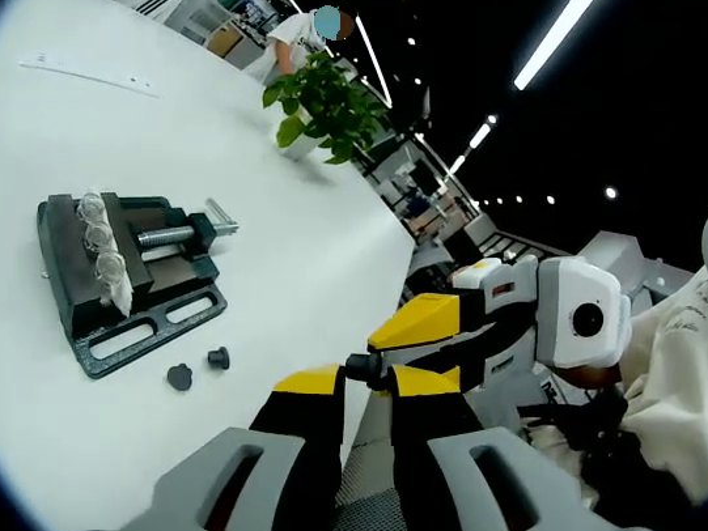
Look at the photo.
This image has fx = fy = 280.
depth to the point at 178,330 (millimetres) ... 174
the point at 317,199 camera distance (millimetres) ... 685
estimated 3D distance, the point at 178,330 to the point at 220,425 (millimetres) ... 77
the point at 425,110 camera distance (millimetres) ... 2010
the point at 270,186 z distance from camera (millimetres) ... 500
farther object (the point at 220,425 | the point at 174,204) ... point at 174,204
